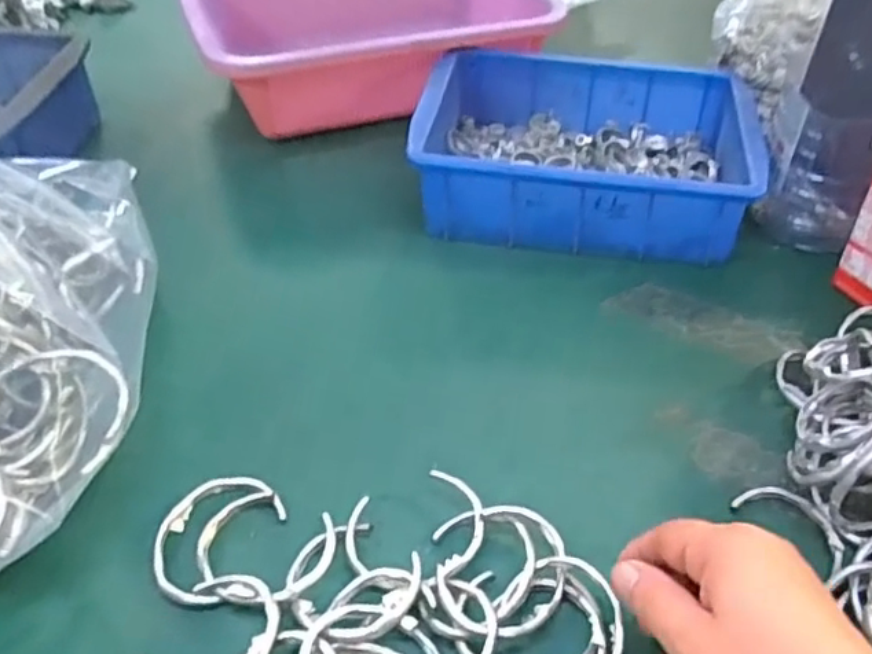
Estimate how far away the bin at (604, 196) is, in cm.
59.0
